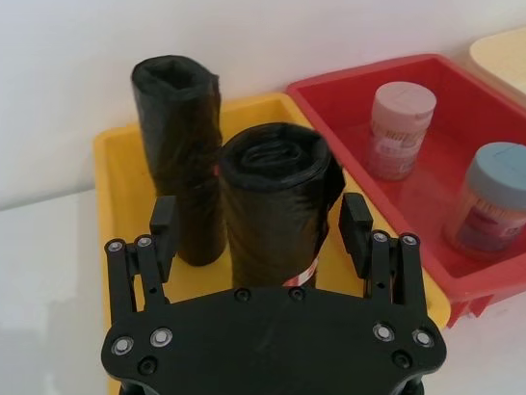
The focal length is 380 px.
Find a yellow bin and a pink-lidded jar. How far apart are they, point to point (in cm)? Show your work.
Yellow bin: pixel (126, 192), depth ≈ 35.1 cm
Pink-lidded jar: pixel (402, 111), depth ≈ 32.2 cm
Gap in the image plane ≈ 25.4 cm
Depth gap = 35.1 − 32.2 = 2.9 cm
Straight-line distance = √(gap in the image plane² + depth gap²) = √(25.4² + 2.9²) = 25.6 cm
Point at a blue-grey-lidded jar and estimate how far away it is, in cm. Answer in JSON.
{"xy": [512, 178], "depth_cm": 25.5}
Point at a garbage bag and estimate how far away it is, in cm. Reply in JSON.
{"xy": [177, 98], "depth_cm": 20.3}
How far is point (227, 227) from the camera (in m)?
0.182
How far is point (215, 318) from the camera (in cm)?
11.6
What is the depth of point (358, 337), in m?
0.105
